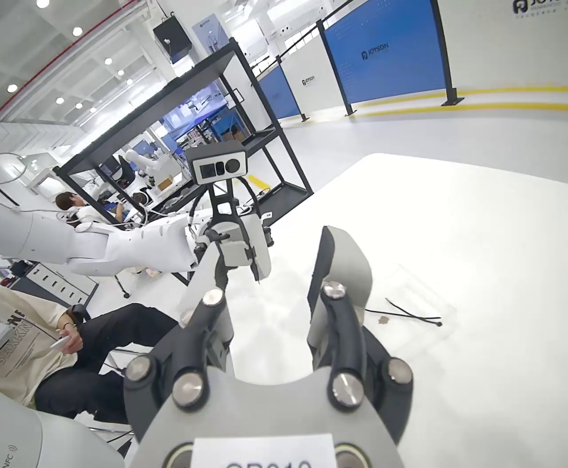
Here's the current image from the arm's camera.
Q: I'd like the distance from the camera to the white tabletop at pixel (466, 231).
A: 0.32 meters.
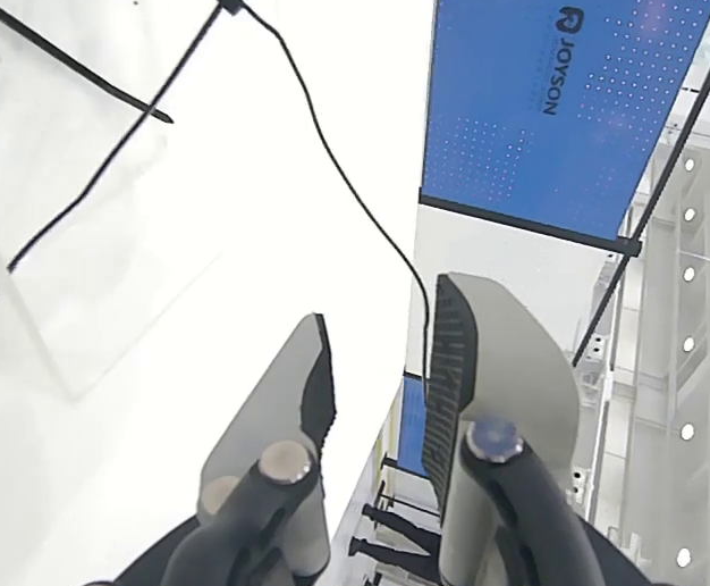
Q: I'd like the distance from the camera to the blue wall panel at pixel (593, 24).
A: 1.79 meters.
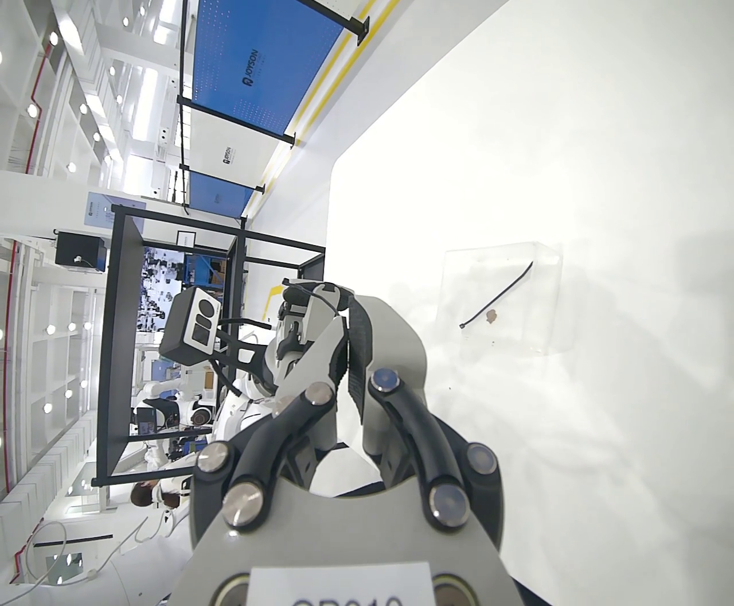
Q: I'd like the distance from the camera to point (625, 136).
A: 0.19 meters.
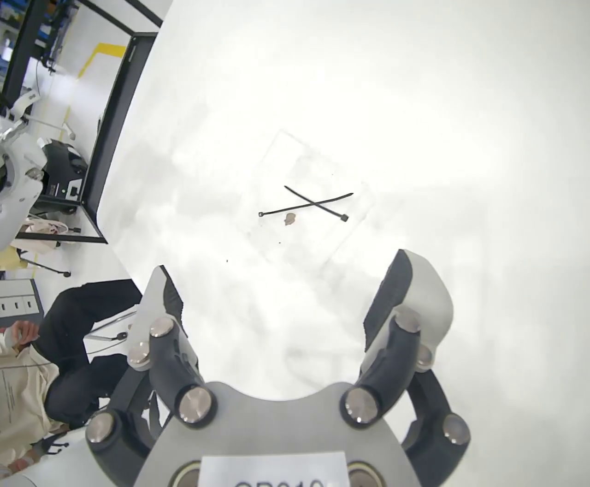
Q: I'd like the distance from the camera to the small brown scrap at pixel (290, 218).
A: 0.23 meters.
